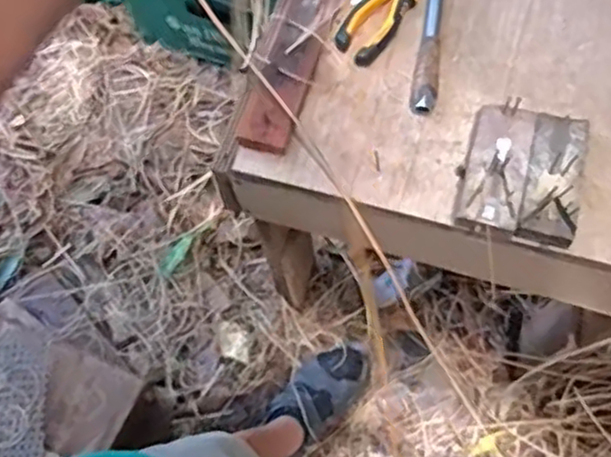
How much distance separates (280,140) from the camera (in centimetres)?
65.9

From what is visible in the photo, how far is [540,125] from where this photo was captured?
641 mm

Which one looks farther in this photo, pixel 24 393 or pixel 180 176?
pixel 180 176

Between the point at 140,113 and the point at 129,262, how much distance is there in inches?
13.23

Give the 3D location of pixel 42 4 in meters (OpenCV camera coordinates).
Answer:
(-0.128, -0.110, 0.337)

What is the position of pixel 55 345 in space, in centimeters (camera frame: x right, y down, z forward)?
(-41.1, 19.2, 118.8)

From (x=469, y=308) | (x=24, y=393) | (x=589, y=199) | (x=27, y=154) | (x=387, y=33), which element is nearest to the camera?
(x=589, y=199)

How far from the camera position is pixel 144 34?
158.8 centimetres

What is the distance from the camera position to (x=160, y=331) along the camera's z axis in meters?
1.360

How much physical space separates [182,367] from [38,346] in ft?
0.875

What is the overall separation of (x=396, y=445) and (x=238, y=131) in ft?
2.517

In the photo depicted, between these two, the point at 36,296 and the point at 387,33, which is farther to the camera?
the point at 36,296

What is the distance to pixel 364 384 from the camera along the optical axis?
1280mm

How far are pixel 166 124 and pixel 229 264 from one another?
35.5cm

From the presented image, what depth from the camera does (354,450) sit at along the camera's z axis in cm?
124.8

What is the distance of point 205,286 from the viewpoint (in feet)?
4.542

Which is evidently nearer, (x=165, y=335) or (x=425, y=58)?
(x=425, y=58)

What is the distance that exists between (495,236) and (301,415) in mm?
700

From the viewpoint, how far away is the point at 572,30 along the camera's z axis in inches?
27.60

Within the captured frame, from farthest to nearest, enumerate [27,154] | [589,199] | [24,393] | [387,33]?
[27,154]
[24,393]
[387,33]
[589,199]

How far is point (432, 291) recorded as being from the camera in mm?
1337

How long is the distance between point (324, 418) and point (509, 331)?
1.265 feet

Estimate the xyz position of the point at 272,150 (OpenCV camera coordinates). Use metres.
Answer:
(-0.032, -0.077, 0.673)
